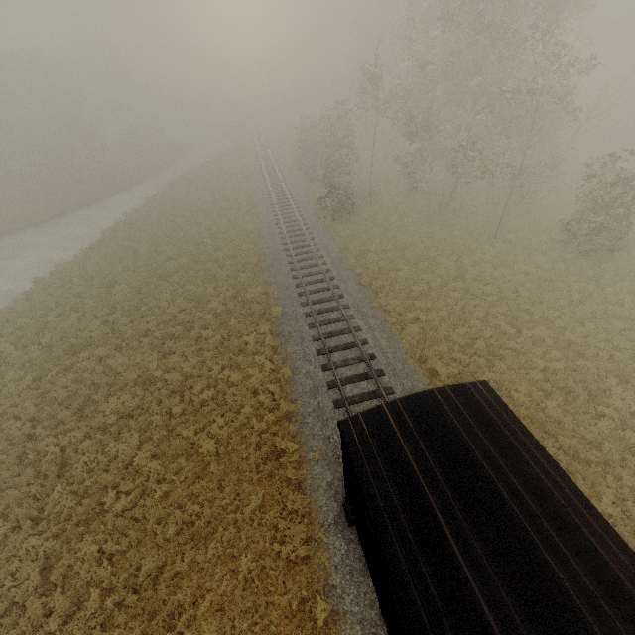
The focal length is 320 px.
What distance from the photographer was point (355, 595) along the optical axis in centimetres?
824

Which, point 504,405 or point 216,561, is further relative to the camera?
point 216,561

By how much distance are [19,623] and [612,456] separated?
18386mm

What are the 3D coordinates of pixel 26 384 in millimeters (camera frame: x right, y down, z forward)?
(-14295, 3288, 15586)

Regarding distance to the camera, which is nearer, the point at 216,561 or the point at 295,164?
the point at 216,561

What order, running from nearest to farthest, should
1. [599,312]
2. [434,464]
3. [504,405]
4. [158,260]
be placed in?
1. [434,464]
2. [504,405]
3. [599,312]
4. [158,260]

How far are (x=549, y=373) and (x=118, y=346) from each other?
2089cm

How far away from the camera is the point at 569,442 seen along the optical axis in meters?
11.0

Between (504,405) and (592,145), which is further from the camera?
(592,145)

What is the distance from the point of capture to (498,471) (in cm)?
540

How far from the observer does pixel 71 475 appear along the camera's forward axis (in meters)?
11.5

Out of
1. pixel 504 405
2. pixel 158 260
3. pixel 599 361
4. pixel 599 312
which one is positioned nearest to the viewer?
pixel 504 405

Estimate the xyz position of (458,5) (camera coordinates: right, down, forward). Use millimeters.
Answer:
(7584, -16739, 17031)

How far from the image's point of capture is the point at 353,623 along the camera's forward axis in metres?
7.86

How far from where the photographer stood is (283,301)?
18.6 metres

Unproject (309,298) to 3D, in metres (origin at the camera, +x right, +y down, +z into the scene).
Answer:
(-0.48, -1.09, 17.92)

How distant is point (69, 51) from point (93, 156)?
17323 millimetres

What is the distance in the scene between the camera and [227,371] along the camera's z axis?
14820 mm

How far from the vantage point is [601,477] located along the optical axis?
1038cm

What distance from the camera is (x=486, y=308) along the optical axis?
643 inches

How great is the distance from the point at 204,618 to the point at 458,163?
2679 cm

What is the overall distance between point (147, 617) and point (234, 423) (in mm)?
5821
